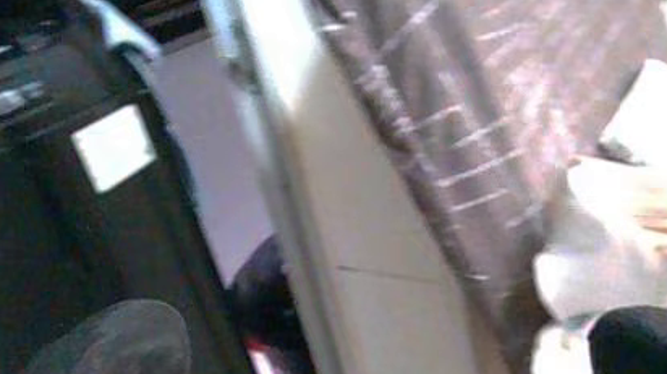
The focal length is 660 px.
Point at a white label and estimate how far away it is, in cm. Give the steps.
Position in the image: (114, 144)
Endpoints: (102, 120), (129, 175)
Size in pixels = √((129 − 102)² + (175 − 120)²) = 61 px
Real size ≈ 4.7 cm
Distance from the camera = focal length × real size ÷ size in pixels = 660 × 4.7 ÷ 61 = 50.9 cm
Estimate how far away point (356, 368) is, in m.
0.749
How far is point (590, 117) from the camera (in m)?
0.448
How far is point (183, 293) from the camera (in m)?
0.590
